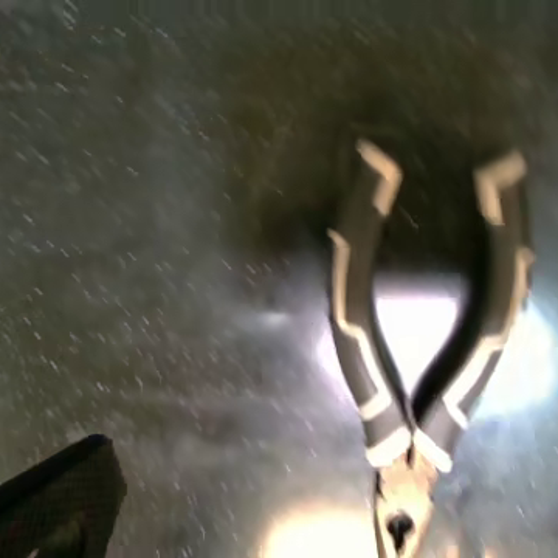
Prompt: Along the approach vector, what's the offset from the TCP to the pliers?
A. 25 mm B. 49 mm
Response: B. 49 mm

Prompt: how far is the pliers off the gripper centerline, left or right? Roughly is fine.
Response: 16 mm right.

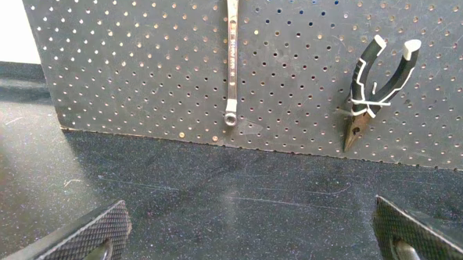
Prompt: Along the approach vector, what's the offset from the TCP to the pegboard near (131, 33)?
A. 473 mm B. 88 mm C. 270 mm D. 154 mm
Response: C. 270 mm

Prompt: how far is the pegboard off the gripper centerline, left or right?
A. 169 mm left B. 169 mm right
Response: A. 169 mm left

